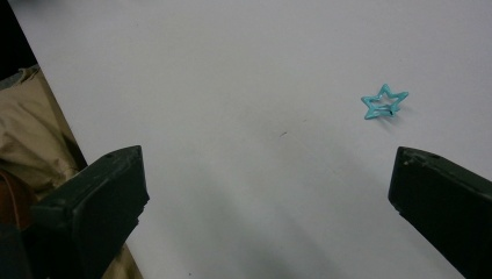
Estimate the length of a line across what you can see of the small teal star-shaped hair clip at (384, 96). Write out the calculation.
Actual size ≈ 2.2 cm
Edges: (383, 85), (386, 115)
Size in pixels = √((386 - 383)² + (115 - 85)²) = 30 px
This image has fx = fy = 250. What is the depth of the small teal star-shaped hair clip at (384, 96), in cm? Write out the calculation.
Depth = focal length · actual size / size in pixels = 250 · 2.2 / 30 = 18.3 cm
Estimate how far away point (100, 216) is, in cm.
6.3
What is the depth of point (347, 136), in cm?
16.9
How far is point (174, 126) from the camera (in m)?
0.191
